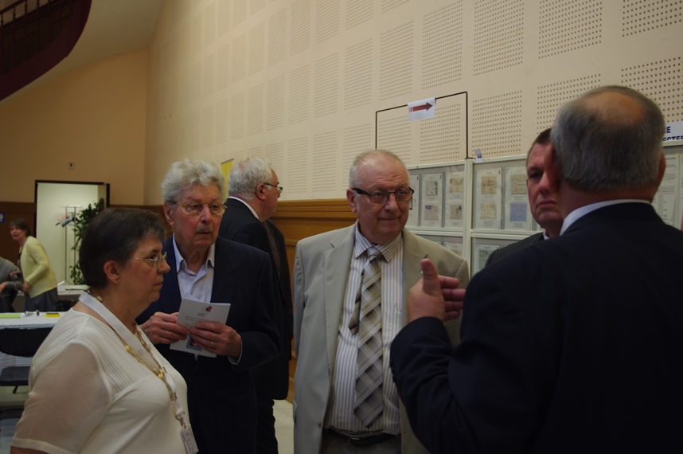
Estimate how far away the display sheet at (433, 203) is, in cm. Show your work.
Endpoints: (432, 173), (431, 227)
Real size ≈ 29.5 cm
Apparent size = √((432 - 431)² + (227 - 173)²) = 54 px
Focal length ≈ 870 px
Distance = focal length · real size / apparent size = 870 · 29.5 / 54 = 475.3 cm
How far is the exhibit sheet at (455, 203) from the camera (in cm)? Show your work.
Endpoints: (455, 171), (453, 228)
Real size ≈ 28.5 cm
Apparent size = √((455 - 453)² + (228 - 171)²) = 57 px
Distance = focal length · real size / apparent size = 870 · 28.5 / 57 = 435.0 cm
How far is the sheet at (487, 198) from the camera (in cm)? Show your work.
Endpoints: (488, 168), (487, 228)
Real size ≈ 28.4 cm
Apparent size = √((488 - 487)² + (228 - 168)²) = 60 px
Distance = focal length · real size / apparent size = 870 · 28.4 / 60 = 411.8 cm
